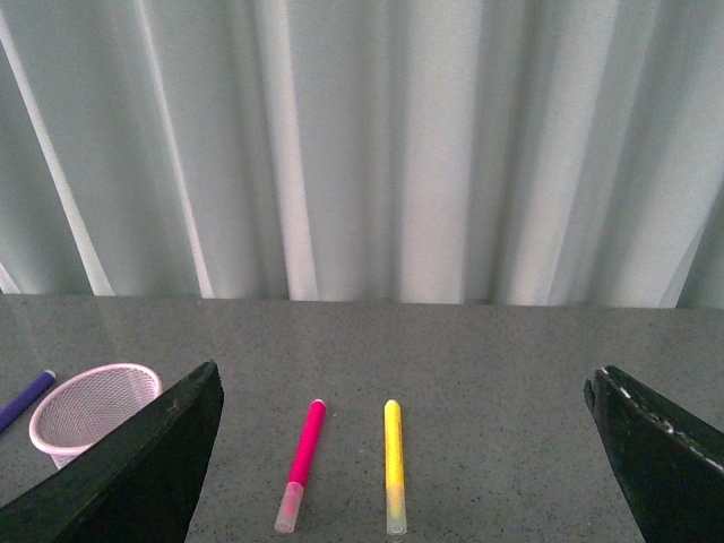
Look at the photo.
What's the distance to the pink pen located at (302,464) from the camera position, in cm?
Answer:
39.5 centimeters
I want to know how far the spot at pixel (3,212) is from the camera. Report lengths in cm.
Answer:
61.4 centimeters
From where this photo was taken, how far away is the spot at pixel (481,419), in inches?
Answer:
17.8 inches
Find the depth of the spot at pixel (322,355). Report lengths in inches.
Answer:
21.5 inches
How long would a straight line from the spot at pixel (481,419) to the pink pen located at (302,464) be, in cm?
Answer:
18.3 centimeters
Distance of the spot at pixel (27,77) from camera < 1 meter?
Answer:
yes
